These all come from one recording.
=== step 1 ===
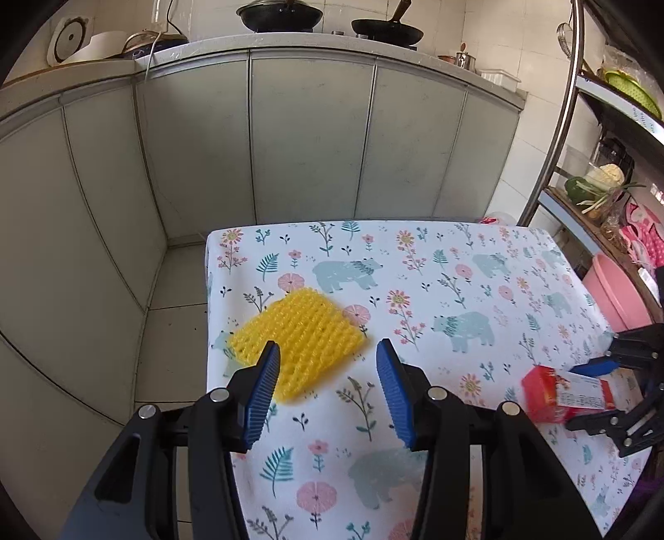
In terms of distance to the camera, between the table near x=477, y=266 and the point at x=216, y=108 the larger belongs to the point at x=216, y=108.
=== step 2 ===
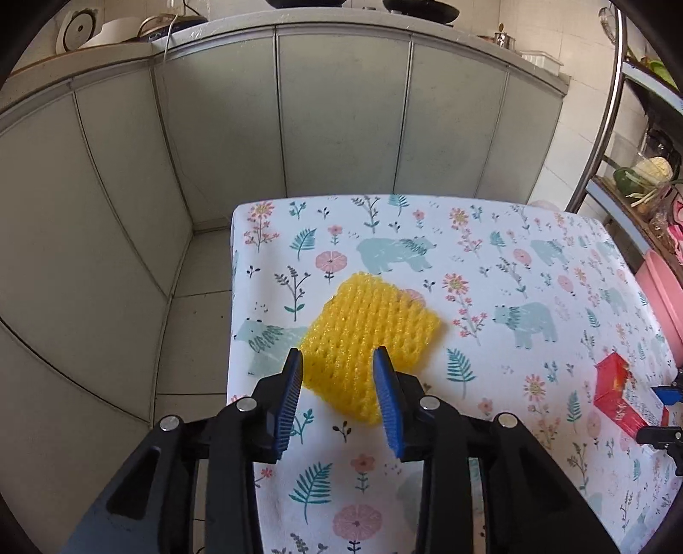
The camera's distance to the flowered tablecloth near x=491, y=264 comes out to 19.4 centimeters.
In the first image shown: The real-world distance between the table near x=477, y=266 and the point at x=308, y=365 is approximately 22.0 centimeters.
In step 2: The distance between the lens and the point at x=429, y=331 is 14.5 centimeters.
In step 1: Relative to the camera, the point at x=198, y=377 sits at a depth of 59.4 centimeters.
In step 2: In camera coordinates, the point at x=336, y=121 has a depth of 69.3 centimeters.
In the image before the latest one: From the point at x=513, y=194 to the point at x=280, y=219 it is 111.1 centimeters.
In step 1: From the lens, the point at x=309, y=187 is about 88.7 centimeters away.
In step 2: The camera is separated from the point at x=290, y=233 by 20.2 centimeters.
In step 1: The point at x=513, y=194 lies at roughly 96.4 centimeters from the camera.
